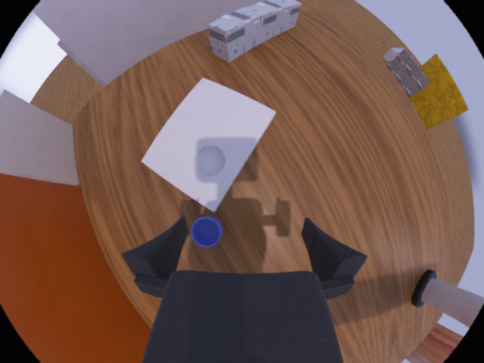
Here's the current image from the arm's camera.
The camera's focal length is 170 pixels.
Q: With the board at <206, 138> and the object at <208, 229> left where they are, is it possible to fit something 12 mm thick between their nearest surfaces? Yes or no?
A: no
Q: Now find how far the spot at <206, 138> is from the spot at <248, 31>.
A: 173 mm
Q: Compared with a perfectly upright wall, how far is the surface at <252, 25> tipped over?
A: 0 deg
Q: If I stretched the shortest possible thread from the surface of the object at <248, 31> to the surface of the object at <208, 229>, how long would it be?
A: 220 mm
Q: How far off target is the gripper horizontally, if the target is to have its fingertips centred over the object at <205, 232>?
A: 43 mm
